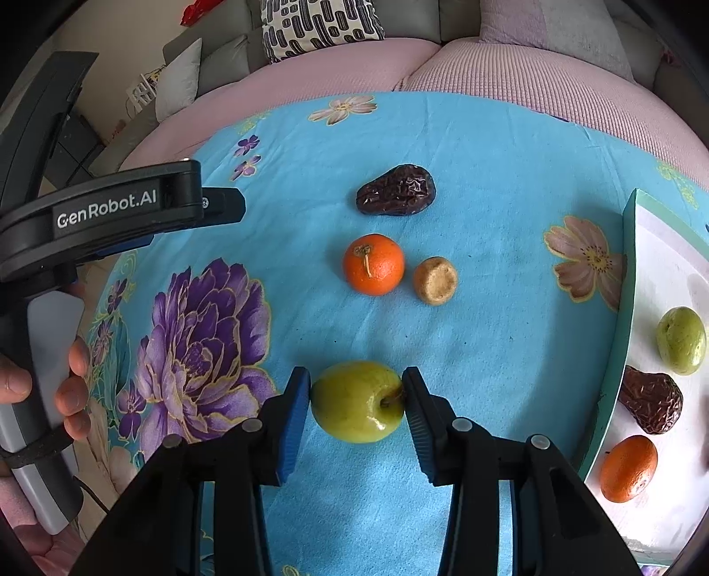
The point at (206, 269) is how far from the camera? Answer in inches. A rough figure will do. Somewhere near 9 in.
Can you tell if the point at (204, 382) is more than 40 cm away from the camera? No
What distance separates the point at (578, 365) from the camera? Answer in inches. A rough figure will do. 4 in.
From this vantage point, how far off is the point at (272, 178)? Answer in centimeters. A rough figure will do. Looks like 25 cm.
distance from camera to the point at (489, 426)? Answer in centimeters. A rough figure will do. 11 cm.
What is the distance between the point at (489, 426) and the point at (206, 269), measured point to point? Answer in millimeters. Close to 246 mm.
